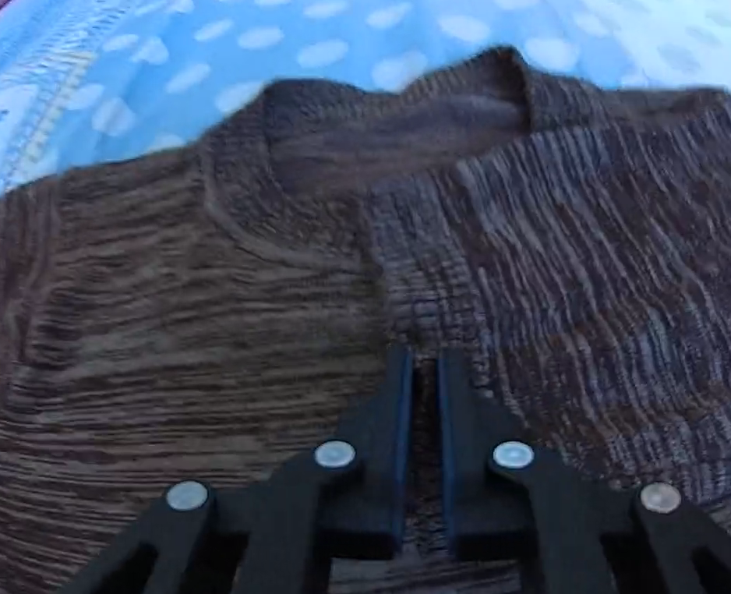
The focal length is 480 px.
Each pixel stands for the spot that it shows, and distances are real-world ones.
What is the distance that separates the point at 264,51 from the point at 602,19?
0.722 feet

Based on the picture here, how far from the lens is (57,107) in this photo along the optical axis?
263 mm

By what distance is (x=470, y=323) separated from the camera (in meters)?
0.137

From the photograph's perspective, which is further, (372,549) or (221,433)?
(221,433)

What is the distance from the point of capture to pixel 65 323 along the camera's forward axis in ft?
0.530

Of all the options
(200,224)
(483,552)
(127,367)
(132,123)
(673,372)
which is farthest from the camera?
(132,123)

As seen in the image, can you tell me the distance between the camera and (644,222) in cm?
14.2

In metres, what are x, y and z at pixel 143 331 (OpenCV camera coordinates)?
(-0.079, 0.014, 0.157)

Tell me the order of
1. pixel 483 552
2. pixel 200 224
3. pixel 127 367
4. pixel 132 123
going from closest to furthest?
pixel 483 552 < pixel 127 367 < pixel 200 224 < pixel 132 123

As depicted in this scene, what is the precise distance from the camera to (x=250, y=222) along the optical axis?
0.588ft

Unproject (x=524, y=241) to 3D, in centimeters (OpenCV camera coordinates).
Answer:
(5.2, -1.8, 14.8)

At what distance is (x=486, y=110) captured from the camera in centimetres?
18.9

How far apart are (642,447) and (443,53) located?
0.708ft

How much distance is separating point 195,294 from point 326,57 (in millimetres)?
168

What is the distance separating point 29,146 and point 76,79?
0.241ft

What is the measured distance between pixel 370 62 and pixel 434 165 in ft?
0.336

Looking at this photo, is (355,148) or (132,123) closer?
(355,148)

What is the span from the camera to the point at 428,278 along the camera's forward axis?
14.7 cm

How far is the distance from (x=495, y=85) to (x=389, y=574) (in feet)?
0.657

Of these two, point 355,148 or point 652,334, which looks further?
point 355,148

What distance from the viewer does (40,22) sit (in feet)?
1.319

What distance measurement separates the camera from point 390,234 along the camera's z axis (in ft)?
0.529

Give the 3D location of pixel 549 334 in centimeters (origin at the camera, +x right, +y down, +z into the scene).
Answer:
(5.3, 1.2, 13.1)
